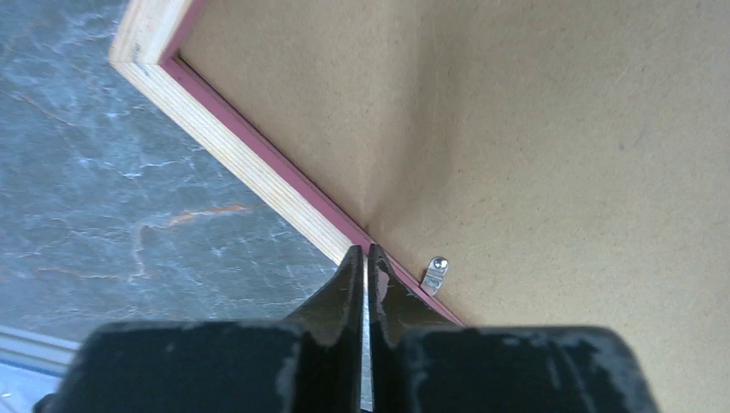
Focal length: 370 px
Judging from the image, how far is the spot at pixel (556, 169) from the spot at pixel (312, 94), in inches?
~4 in

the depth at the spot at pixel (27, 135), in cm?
~18 cm

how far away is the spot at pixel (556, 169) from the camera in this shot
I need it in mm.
~131 mm

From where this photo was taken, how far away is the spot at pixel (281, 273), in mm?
~200 mm

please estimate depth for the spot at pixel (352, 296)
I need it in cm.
~9 cm

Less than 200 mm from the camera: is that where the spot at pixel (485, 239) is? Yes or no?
Yes

